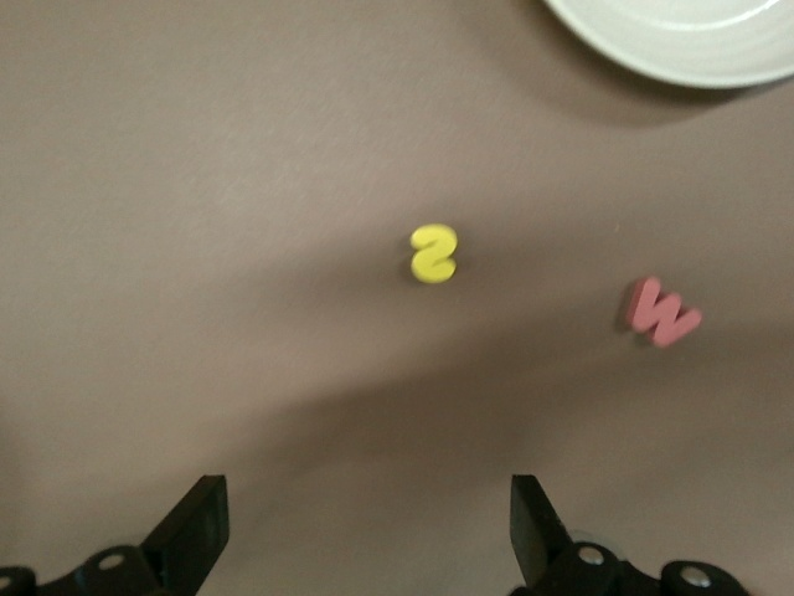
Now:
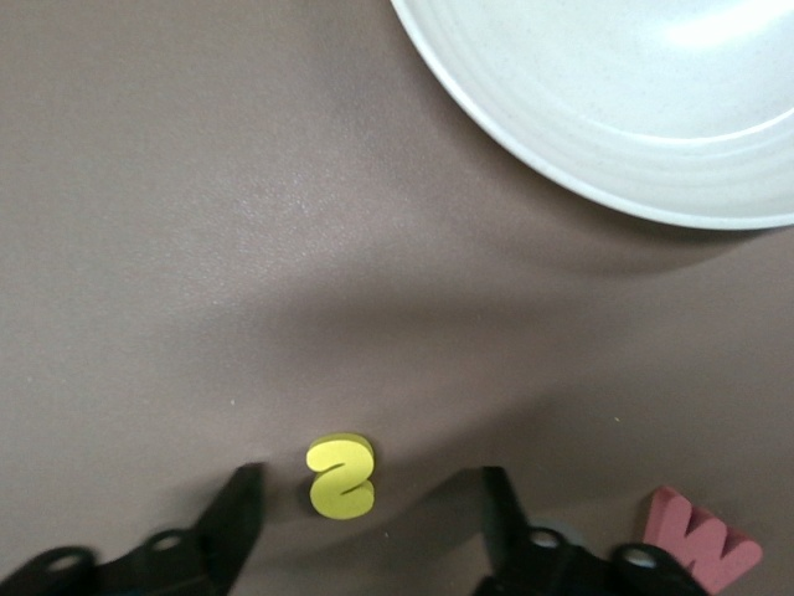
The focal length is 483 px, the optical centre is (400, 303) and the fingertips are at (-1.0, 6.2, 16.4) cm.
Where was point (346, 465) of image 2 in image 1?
[437, 244]
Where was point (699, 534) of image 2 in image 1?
[662, 305]
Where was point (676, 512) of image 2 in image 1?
[650, 289]
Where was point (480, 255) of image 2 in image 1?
[530, 105]
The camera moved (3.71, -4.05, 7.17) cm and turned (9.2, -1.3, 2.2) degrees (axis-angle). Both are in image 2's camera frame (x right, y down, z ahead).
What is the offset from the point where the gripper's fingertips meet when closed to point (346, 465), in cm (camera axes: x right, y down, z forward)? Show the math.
Same point in image 1: (437, 244)
Lens distortion: small
Without the rotation = (437, 244) rotated by (-9.2, 1.3, -2.2) degrees = (447, 320)
Disparity in y = 320 - 465 = -145 px
Pixels from centre = 320 - 303 = 17 px
Depth = (focal length * move down - pixels from centre * move ahead) / disparity = (483 * (-4.05) - 17 * 7.17) / (-145) = (-1956.15 - 121.89) / (-145) = -2078.04 / (-145) = 14.3 cm
Right of the camera = (x - centre x) * depth / focal length = (346 - 400) * 14.3 / 483 = -1.6 cm
Down from the camera = (y - centre y) * depth / focal length = (465 - 303) * 14.3 / 483 = 4.8 cm
From the fingertips = (right, down, depth) - fingertips = (-1.6, 4.8, 14.3) - (-1.0, 6.2, 16.4) = (-0.6, -1.4, -2.1) cm
If I closed now, would that point be between the fingertips? maybe
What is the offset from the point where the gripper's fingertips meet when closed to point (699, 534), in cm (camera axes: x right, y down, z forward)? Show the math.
Same point in image 1: (662, 305)
Lens distortion: small
Without the rotation = (662, 305) rotated by (-9.2, 1.3, -2.2) degrees = (681, 373)
Disparity in y = 373 - 534 = -161 px
Pixels from centre = 373 - 303 = 70 px
Depth = (focal length * move down - pixels from centre * move ahead) / disparity = (483 * (-4.05) - 70 * 7.17) / (-161) = (-1956.15 - 501.9) / (-161) = -2458.05 / (-161) = 15.3 cm
Right of the camera: about 9.6 cm
Down from the camera: about 7.4 cm
From the fingertips = (right, down, depth) - fingertips = (9.6, 7.4, 15.3) - (-1.0, 6.2, 16.4) = (10.6, 1.2, -1.1) cm
If I closed now, would that point be between the fingertips? no
